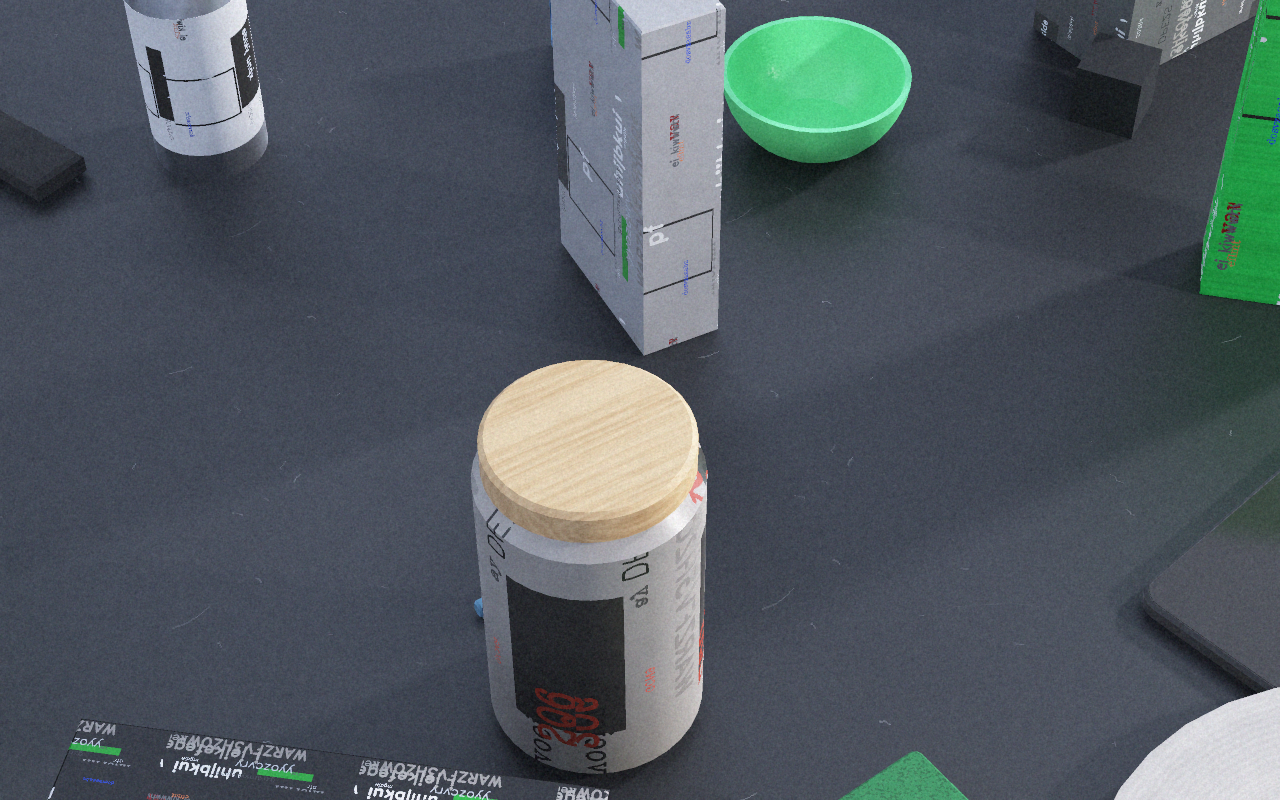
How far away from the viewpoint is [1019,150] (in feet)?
3.499

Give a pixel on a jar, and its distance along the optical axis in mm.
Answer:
[592,563], 720 mm

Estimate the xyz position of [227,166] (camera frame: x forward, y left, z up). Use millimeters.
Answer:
(1053, 199, 113)

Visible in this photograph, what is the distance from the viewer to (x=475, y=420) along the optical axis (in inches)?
37.05

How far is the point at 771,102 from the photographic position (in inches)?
42.68

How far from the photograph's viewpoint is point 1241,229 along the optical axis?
96.1 cm

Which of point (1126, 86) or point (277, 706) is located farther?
point (1126, 86)

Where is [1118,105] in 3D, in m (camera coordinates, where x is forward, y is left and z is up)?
(1.062, -0.233, 0.144)

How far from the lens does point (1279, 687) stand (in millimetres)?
820

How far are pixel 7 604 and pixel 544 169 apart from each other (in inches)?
13.37

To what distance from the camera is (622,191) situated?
921mm

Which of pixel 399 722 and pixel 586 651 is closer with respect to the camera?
pixel 586 651

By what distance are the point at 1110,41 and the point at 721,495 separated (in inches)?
13.22

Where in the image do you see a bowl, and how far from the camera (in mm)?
[815, 87], 1090 mm

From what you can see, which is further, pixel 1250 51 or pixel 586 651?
pixel 1250 51

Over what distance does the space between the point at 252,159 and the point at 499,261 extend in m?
0.143

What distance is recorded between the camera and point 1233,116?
0.960 meters

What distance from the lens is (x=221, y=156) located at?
104.7cm

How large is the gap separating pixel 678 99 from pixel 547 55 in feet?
0.862
